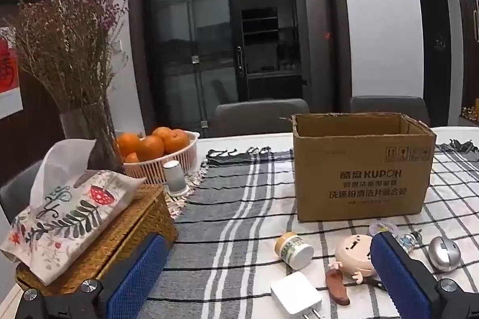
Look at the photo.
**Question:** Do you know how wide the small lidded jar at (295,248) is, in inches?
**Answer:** 1.5 inches

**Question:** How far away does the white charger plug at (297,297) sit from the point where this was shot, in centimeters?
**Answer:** 24.8 centimeters

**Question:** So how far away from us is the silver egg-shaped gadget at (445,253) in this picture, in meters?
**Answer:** 0.256 meters

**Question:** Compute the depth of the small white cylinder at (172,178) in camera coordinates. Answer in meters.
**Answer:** 0.510 meters

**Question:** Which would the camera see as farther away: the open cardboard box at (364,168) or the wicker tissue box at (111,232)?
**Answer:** the open cardboard box

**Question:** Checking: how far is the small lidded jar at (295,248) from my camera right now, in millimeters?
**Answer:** 303 millimeters

